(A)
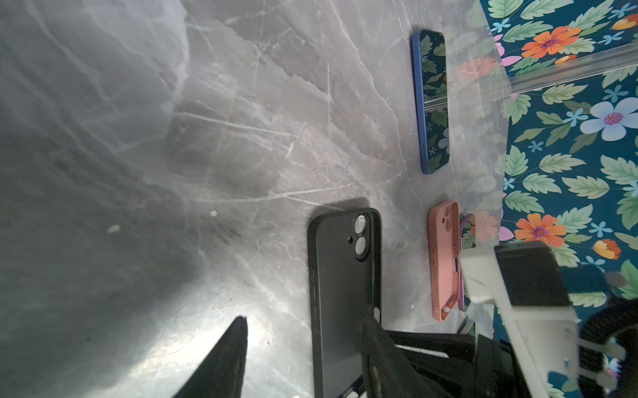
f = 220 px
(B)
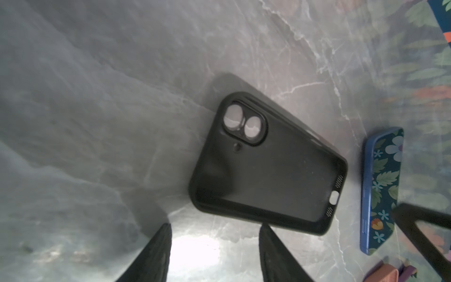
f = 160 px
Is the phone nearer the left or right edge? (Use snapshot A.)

right

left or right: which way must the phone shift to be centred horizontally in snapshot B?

left

